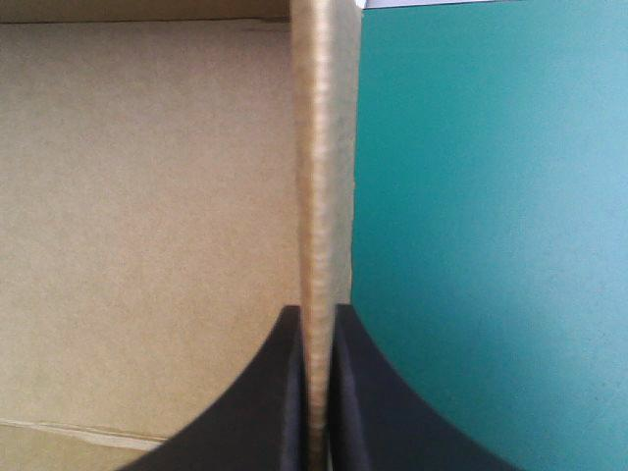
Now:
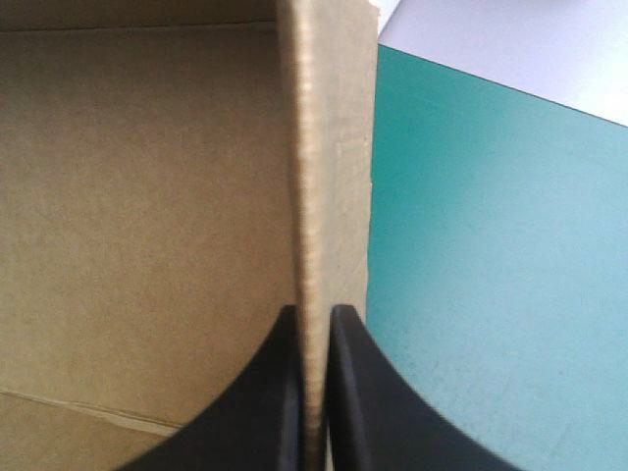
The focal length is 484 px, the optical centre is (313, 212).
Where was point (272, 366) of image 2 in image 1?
on the gripper
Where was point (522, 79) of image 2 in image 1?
out of view
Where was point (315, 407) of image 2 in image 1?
moved
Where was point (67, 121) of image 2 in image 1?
out of view
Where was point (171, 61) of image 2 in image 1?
out of view
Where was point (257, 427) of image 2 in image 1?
on the gripper
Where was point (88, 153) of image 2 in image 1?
out of view
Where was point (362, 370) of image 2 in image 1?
on the gripper
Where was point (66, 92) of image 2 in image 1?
out of view
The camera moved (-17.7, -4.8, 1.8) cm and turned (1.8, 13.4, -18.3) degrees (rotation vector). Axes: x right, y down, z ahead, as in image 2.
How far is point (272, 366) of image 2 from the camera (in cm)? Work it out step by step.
In image 1: it moves with the camera, so can't triangulate
Estimated depth ≈ 8.8 cm
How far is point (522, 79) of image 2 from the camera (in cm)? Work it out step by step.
In image 1: out of view, so can't triangulate
Estimated depth ≈ 50.6 cm
